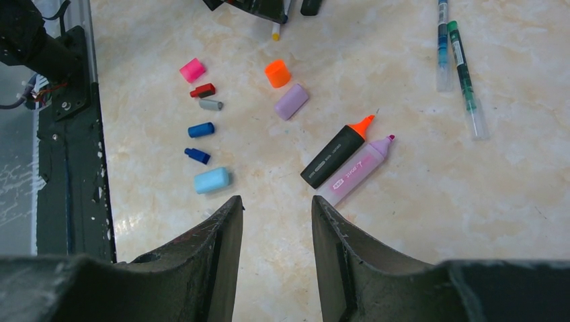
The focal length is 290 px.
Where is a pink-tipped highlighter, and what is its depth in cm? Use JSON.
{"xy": [367, 160], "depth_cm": 29.1}
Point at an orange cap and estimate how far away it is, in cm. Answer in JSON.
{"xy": [277, 74], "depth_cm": 34.7}
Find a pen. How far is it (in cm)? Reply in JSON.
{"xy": [476, 120], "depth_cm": 28.1}
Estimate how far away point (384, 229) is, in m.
0.279
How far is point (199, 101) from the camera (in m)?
0.386
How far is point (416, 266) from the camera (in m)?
0.065
